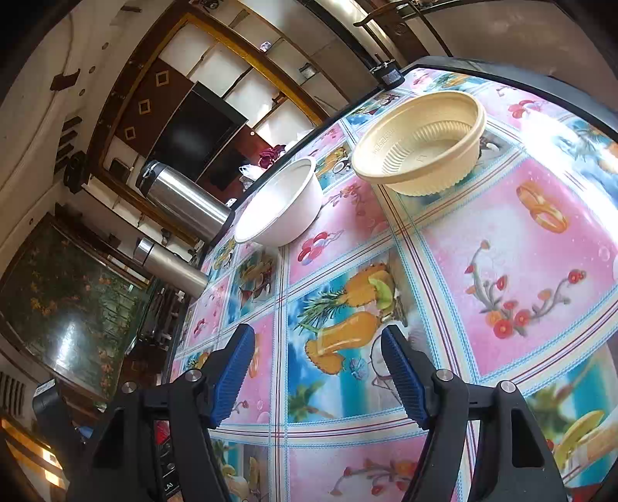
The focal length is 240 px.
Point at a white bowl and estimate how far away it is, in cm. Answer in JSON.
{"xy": [282, 225], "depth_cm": 25.8}
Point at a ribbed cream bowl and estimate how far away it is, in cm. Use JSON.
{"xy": [421, 148], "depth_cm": 22.5}
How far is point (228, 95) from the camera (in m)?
1.743
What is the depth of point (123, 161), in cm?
197.4
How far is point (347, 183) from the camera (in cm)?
29.4
